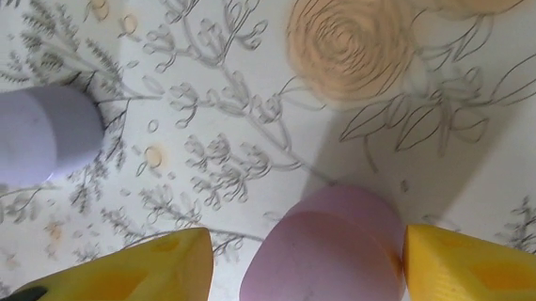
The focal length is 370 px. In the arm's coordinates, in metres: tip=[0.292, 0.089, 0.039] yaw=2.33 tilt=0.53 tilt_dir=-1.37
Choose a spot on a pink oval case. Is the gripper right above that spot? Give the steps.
Pink oval case: at (324, 264)
Where the gripper would land: (311, 240)
Error right in the picture ≈ 0.004 m
Error up in the picture ≈ -0.006 m
Picture right, in the arm's axes = (cos(yaw), sin(yaw)) = (cos(2.33), sin(2.33)) = (-0.688, 0.725)
Picture up, in the arm's axes = (-sin(yaw), cos(yaw)) = (-0.725, -0.688)
Move = error right * picture right + error up * picture up = 0.004 * (-0.688, 0.725) + (-0.006) * (-0.725, -0.688) = (0.002, 0.007) m
Target = tip + move = (0.292, 0.089) + (0.002, 0.007) = (0.294, 0.096) m
Distance to move = sqrt(0.002^2 + 0.007^2) = 0.007 m
Lined up (within 0.02 m)? 0.007 < 0.02, so yes
